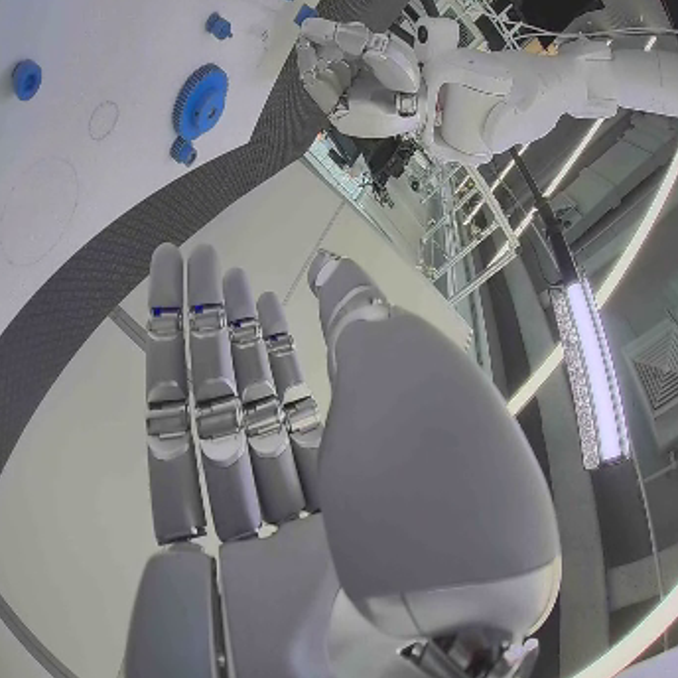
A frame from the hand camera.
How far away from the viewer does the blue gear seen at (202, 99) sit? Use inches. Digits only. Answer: 7.4
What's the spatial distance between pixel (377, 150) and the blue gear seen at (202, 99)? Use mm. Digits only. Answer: 2172
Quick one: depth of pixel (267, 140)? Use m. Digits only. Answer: 0.443
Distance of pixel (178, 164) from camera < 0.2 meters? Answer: No
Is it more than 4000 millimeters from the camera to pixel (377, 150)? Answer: No
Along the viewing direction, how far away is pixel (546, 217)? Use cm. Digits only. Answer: 59.8
